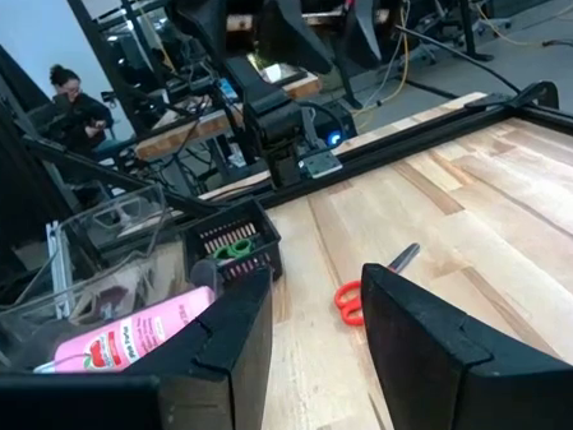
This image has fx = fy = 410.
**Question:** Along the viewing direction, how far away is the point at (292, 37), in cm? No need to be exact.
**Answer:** Around 35 cm

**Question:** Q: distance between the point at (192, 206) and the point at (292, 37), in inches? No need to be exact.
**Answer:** Around 14 in

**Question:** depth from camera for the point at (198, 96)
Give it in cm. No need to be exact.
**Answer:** Around 185 cm

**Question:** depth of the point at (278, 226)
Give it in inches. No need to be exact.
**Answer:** Around 24 in

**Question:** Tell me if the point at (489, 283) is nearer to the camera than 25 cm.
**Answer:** No

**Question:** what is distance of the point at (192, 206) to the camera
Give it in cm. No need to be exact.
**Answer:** Around 65 cm

